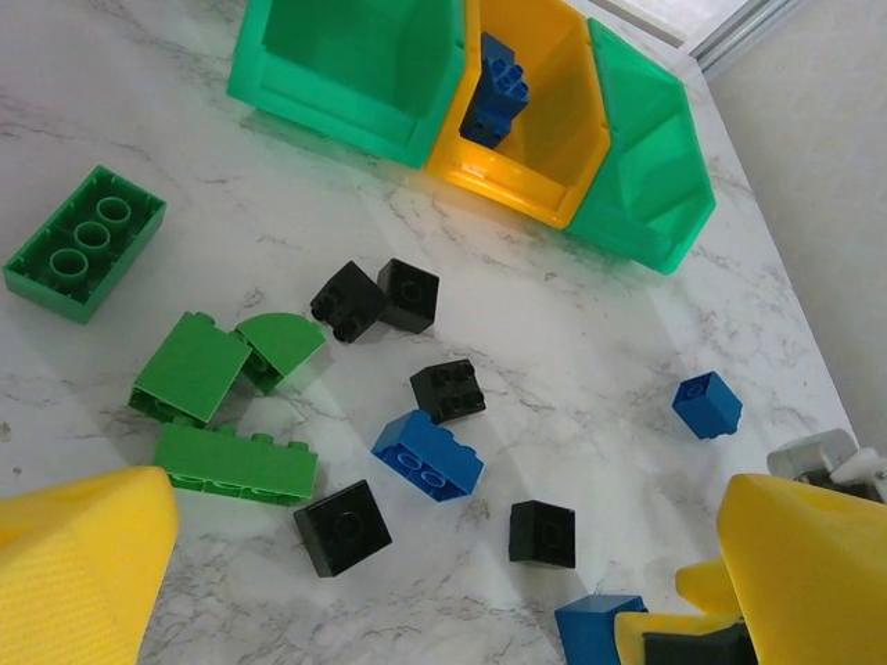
- In the picture, do the jaws of the gripper sit to the left or to the right of the yellow bin near column 561, row 132?
= left
- The bins near column 347, row 111 is where the yellow bin near column 561, row 132 has to end up. Which way does it move, left or right?
= left
- For the gripper to move toward the bins near column 347, row 111, is the correct image-space direction up or down?
= up
